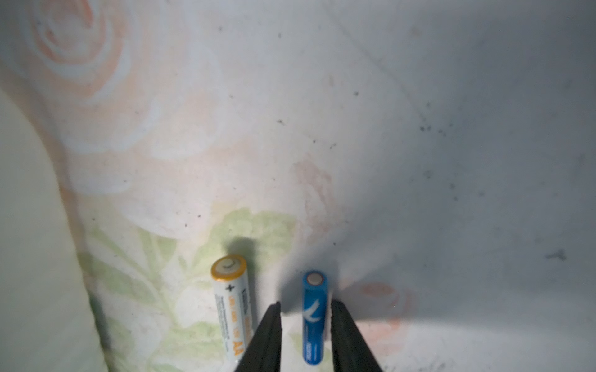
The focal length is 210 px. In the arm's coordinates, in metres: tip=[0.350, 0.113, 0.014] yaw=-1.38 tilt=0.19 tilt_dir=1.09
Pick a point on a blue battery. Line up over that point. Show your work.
Blue battery: pixel (313, 321)
Where the gripper would land: (300, 310)
Gap right in the picture ≈ 0.007 m
Gap up in the picture ≈ 0.003 m
Picture right, in the arm's axes = (cos(yaw), sin(yaw)) = (cos(-1.38), sin(-1.38)) = (0.190, -0.982)
Picture up, in the arm's axes = (-sin(yaw), cos(yaw)) = (0.982, 0.190)
Move = gap right · picture right + gap up · picture up = 0.007 · (0.190, -0.982) + 0.003 · (0.982, 0.190) = (0.004, -0.006) m
Goal = tip + move = (0.350, 0.113) + (0.004, -0.006) = (0.354, 0.107) m
Distance to move = √(0.004² + (-0.006)²) = 0.007 m
Lined up before moving (within 0.02 m)? 0.007 < 0.02, so yes
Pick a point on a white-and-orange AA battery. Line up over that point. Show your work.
White-and-orange AA battery: pixel (233, 306)
Where the gripper would land: (300, 310)
Gap right in the picture ≈ -0.027 m
Gap up in the picture ≈ 0.007 m
Picture right, in the arm's axes = (cos(yaw), sin(yaw)) = (cos(-1.38), sin(-1.38)) = (0.190, -0.982)
Picture up, in the arm's axes = (-sin(yaw), cos(yaw)) = (0.982, 0.190)
Move = gap right · picture right + gap up · picture up = -0.027 · (0.190, -0.982) + 0.007 · (0.982, 0.190) = (0.002, 0.028) m
Goal = tip + move = (0.350, 0.113) + (0.002, 0.028) = (0.352, 0.141) m
Distance to move = √(0.002² + 0.028²) = 0.028 m
Lined up before moving (within 0.02 m)? 0.028 ≥ 0.02, so no
